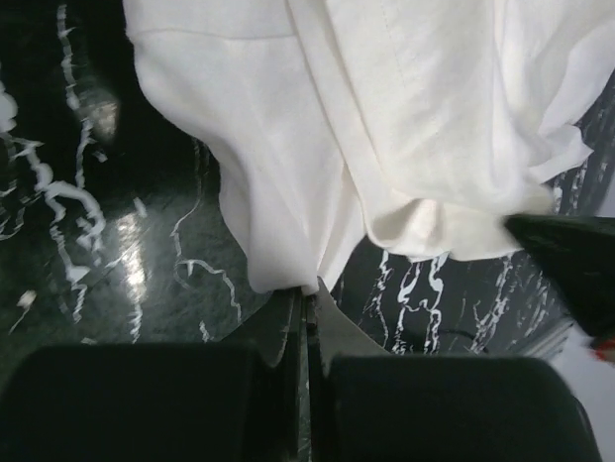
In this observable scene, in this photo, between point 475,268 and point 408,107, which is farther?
point 475,268

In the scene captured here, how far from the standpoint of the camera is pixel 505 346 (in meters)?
0.536

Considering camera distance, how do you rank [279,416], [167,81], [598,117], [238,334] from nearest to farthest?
[279,416] < [238,334] < [167,81] < [598,117]

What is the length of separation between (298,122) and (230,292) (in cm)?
10.6

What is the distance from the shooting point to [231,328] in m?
0.233

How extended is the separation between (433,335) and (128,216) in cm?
32.3

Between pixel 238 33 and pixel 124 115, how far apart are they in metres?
0.058

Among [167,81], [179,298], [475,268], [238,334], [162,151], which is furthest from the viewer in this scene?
[475,268]

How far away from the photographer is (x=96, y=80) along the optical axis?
5.91 inches

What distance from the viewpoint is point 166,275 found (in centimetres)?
19.6

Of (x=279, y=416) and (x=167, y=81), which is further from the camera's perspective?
(x=167, y=81)

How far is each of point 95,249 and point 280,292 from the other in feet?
0.336

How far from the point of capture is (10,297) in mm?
158

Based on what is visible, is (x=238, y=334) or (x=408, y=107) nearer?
(x=238, y=334)

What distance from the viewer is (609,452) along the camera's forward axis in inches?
26.12

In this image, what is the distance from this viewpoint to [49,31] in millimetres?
137

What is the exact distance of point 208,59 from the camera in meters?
0.149

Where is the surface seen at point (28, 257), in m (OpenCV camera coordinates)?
(-0.114, 0.011, 0.157)

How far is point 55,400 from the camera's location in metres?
0.031

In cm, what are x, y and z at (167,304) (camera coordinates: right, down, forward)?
(-7.3, 3.9, 20.2)

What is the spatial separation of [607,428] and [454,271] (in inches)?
22.95

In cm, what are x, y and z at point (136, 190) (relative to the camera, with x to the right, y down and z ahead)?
(-7.7, -1.8, 17.3)

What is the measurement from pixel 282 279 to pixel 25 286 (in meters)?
0.115
